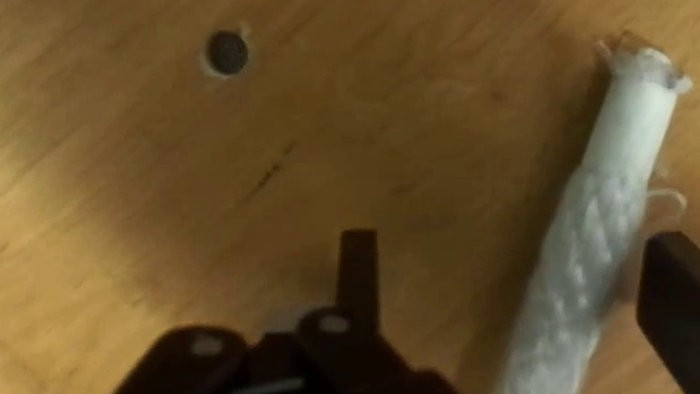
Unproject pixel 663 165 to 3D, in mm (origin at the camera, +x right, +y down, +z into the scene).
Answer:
(66, -7, 165)

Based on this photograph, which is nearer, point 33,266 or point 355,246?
point 355,246

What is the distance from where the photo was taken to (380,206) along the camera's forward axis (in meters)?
0.169

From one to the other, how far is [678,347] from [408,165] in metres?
0.064

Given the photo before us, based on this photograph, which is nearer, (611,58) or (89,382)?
(611,58)

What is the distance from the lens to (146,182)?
0.169 m

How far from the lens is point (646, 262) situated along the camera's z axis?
0.544ft

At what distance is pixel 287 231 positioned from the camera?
0.171 meters

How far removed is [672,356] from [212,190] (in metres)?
0.098

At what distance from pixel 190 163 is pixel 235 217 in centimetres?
1.5

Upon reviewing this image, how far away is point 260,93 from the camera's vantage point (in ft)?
0.541

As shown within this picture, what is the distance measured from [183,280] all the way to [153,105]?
1.50 inches

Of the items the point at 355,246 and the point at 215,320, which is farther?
the point at 215,320

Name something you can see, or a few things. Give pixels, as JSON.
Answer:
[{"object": "rope", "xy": [587, 232]}]

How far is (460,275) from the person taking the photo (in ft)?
0.562

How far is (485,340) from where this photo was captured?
17.4 cm

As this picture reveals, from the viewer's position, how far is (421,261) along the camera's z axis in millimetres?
171

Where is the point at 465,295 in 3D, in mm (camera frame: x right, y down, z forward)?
(25, 21, 172)
